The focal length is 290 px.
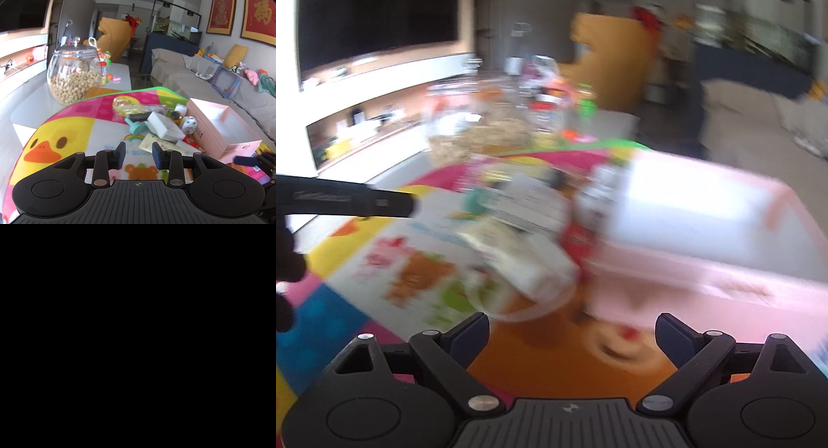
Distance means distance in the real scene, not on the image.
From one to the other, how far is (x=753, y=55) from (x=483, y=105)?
2038mm

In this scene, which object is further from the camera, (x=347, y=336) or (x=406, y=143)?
(x=406, y=143)

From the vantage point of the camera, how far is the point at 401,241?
0.291 metres

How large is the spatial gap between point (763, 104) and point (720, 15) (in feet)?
2.729

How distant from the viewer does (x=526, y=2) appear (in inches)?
115.52

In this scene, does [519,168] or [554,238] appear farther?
[519,168]

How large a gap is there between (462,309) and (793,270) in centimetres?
31.7

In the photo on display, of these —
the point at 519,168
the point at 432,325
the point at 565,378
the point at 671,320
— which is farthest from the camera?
the point at 519,168

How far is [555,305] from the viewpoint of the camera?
22.2cm

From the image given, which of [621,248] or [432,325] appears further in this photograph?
[432,325]

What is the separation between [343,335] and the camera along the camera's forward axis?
187 millimetres

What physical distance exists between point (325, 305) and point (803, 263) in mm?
460

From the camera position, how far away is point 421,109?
237.9cm

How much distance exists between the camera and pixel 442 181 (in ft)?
1.326

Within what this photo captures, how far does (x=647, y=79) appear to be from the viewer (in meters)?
2.007

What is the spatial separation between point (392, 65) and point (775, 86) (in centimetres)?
286.6

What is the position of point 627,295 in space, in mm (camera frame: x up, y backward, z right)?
(-47, -186, 49)

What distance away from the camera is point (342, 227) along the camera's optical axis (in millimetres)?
324

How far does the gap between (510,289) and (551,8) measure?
14.552ft

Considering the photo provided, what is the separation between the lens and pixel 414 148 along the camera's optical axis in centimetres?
213.5

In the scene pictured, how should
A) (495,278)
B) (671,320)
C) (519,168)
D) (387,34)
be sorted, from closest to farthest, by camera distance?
(671,320) → (495,278) → (519,168) → (387,34)

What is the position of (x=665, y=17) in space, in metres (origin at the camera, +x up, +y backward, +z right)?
(3.943, -4.232, 2.028)

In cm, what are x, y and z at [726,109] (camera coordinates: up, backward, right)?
(77.8, -159.2, 113.1)
